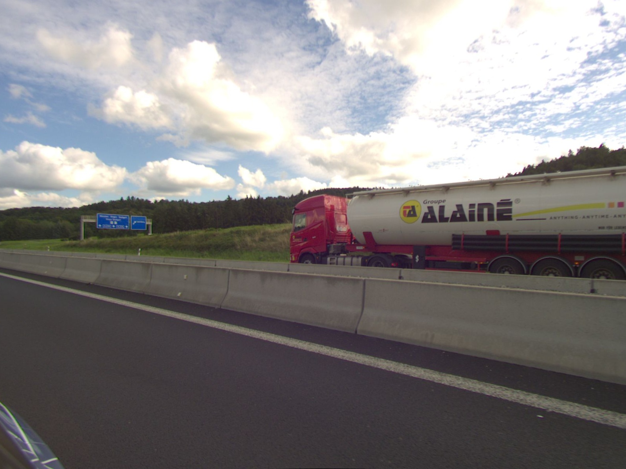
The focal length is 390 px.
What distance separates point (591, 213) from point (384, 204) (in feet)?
23.5

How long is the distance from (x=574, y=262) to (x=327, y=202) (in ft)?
32.8

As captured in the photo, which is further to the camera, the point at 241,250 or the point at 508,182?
the point at 241,250

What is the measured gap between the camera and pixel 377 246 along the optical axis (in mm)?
16584

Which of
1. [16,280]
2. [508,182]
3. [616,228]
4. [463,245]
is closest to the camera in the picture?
[616,228]

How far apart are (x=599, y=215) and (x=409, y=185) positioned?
652 cm

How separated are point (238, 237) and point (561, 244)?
35.0m

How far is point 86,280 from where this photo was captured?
1346 centimetres

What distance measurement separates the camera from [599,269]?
1097 cm

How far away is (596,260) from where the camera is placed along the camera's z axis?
11.4 m

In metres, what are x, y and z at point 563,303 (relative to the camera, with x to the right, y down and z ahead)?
(2.77, 0.74, 4.22)

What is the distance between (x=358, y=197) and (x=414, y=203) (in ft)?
9.60

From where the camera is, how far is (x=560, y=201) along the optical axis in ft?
38.2

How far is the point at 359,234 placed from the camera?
16.8 m

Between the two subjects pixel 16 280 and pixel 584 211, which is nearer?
pixel 584 211

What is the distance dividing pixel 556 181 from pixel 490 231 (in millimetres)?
2479

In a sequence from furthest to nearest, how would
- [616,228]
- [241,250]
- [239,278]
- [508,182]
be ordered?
[241,250], [508,182], [616,228], [239,278]

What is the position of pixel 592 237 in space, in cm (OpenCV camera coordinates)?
(820, 10, 1115)

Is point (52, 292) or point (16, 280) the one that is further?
point (16, 280)

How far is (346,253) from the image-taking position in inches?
671

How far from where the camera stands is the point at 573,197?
1143 cm

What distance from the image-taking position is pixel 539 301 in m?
4.39

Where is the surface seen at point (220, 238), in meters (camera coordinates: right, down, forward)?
(-10.44, 0.50, 44.61)
